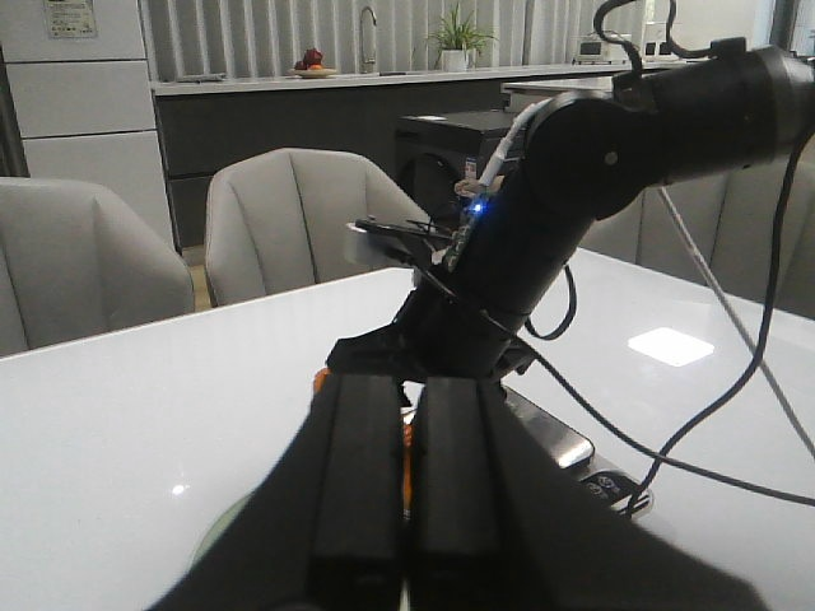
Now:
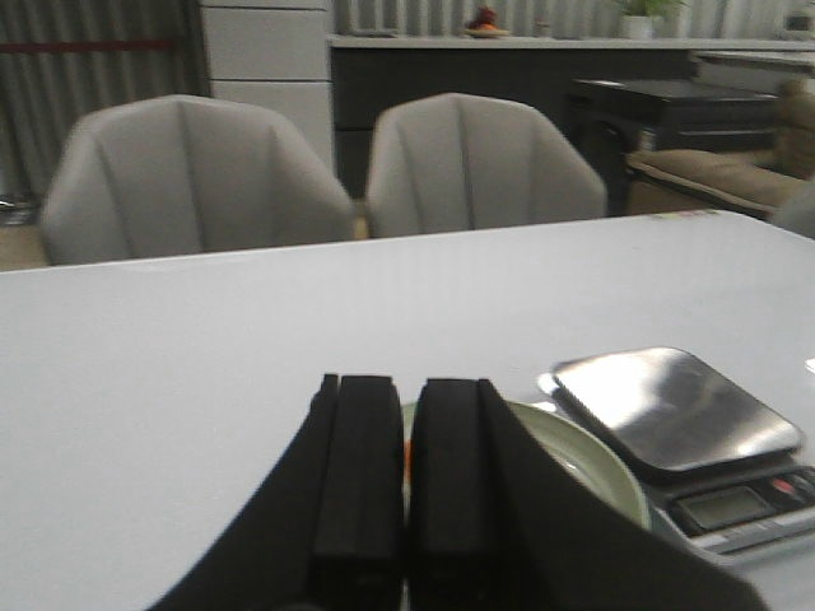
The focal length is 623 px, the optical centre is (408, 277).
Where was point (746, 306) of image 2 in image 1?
[556, 328]
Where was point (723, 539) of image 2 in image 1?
hidden
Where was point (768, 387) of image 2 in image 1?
[574, 404]
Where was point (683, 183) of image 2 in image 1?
hidden
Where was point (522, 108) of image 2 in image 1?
[352, 158]
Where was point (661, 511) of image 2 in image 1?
hidden
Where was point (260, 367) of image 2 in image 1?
[103, 470]
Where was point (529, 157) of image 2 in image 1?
[363, 203]
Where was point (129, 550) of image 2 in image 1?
out of view
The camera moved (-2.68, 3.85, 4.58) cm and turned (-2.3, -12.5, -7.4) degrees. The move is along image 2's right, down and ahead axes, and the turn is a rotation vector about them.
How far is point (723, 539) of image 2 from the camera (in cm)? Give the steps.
Match in image 1: hidden, so can't triangulate
Depth ~ 37.1 cm
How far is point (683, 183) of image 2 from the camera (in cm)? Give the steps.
Match in image 1: hidden, so can't triangulate
Depth ~ 174.9 cm
